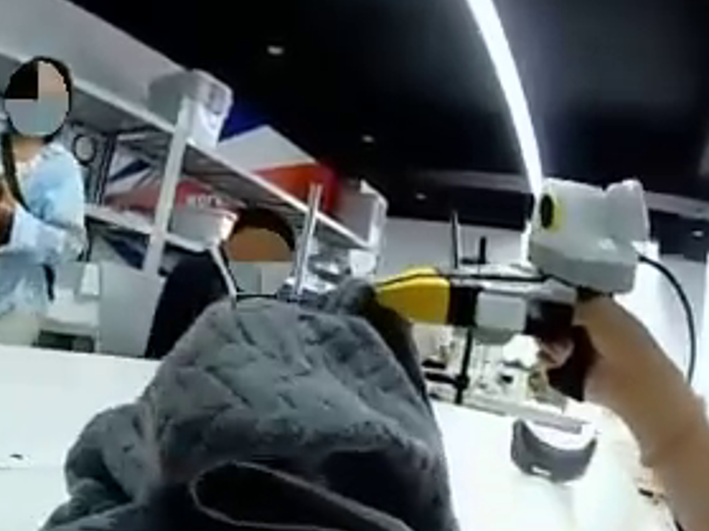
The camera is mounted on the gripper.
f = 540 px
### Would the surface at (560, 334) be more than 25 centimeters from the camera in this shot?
yes

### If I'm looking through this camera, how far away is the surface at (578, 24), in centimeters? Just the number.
304.9

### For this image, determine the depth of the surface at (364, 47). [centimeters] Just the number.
363.8

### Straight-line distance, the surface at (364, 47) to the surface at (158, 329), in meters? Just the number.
2.804

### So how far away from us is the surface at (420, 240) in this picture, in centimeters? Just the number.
663.7

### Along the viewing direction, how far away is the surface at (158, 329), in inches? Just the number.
62.3

